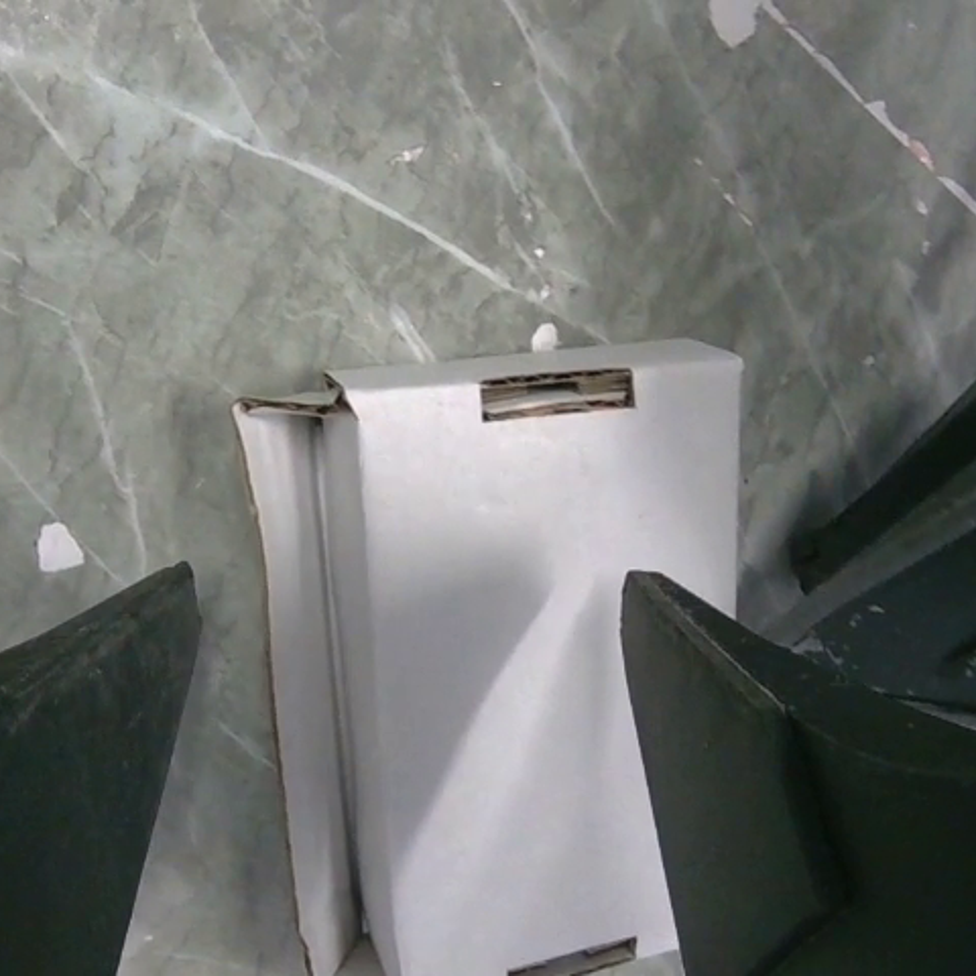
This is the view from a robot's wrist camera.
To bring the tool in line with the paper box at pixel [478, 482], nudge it right.
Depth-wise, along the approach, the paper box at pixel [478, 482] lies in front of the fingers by 2 centimetres.
